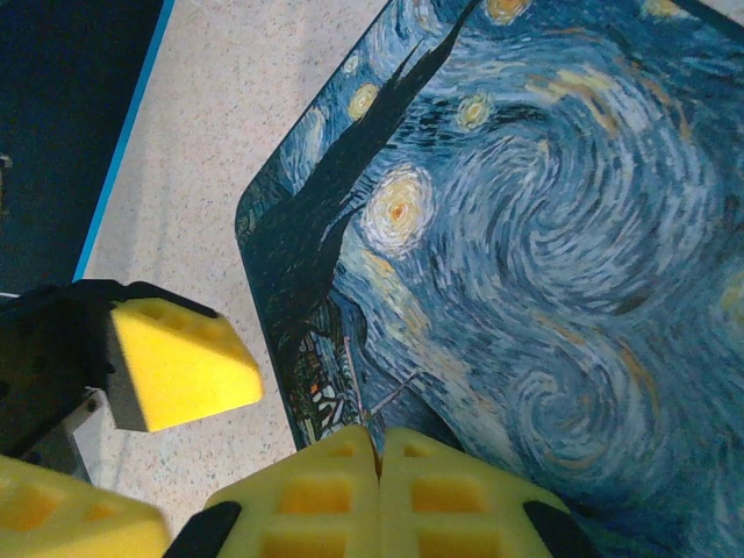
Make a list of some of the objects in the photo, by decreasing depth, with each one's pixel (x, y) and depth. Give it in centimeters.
- dark blue mat: [70, 70], 53.5 cm
- starry night mouse pad: [509, 234], 9.3 cm

